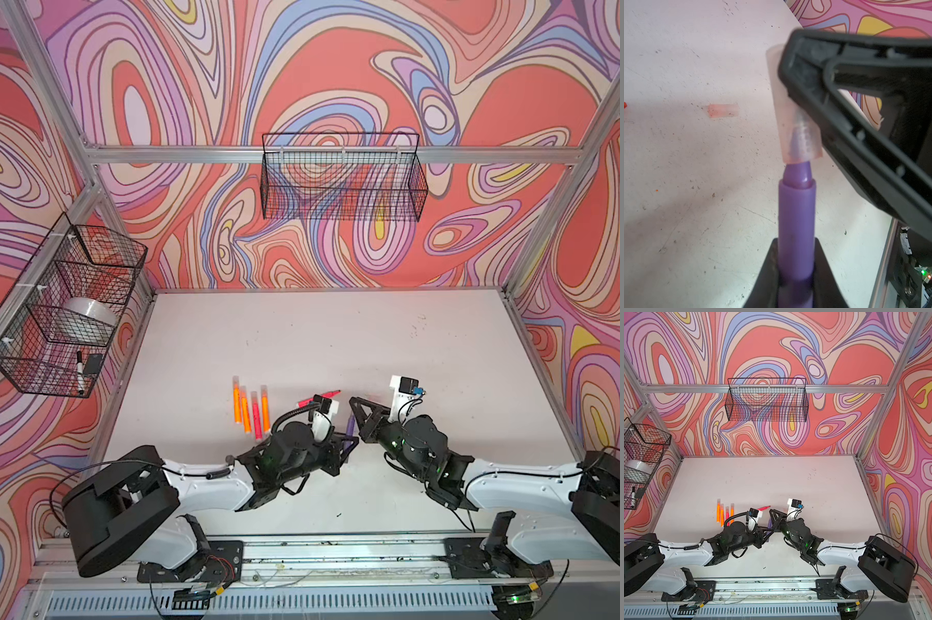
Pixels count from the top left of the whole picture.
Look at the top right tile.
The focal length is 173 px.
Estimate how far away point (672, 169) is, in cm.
16.5
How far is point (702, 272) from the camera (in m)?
0.144
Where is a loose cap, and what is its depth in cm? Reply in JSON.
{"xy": [722, 110], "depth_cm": 21.6}
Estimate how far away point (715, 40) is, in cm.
28.7
